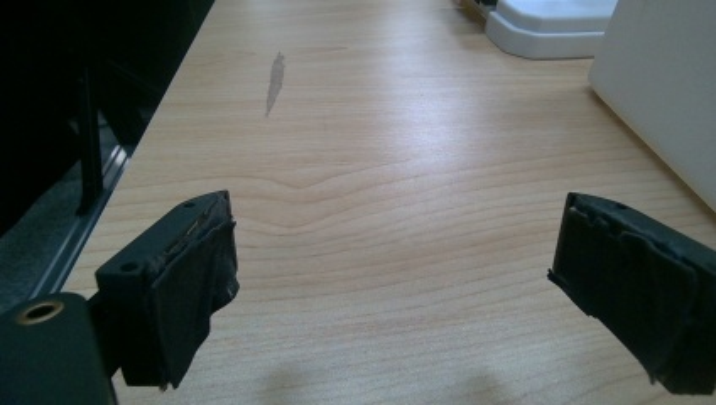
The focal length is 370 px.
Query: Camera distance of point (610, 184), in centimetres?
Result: 17.2cm
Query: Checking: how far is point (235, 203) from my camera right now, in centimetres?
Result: 16.4cm
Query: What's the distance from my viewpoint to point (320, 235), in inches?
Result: 5.9in
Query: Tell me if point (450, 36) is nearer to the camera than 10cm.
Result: no
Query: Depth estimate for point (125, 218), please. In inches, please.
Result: 6.2in
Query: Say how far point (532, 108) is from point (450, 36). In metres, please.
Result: 0.117m
